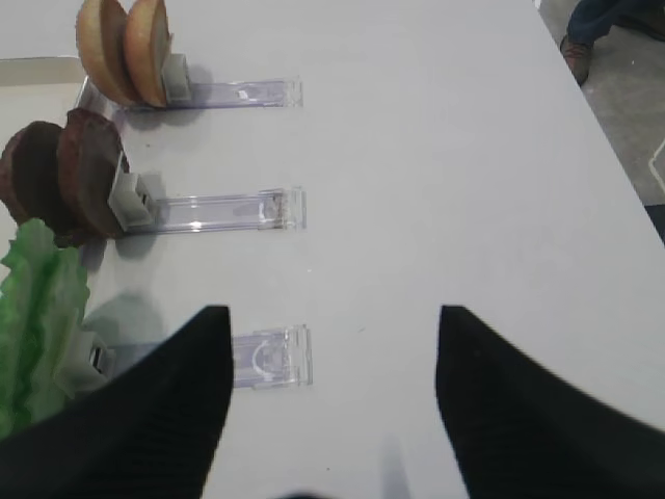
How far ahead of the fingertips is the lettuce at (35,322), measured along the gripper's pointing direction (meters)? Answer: 0.099 m
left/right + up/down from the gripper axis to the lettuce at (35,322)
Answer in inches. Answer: Left: 5.3 in, down: 2.2 in
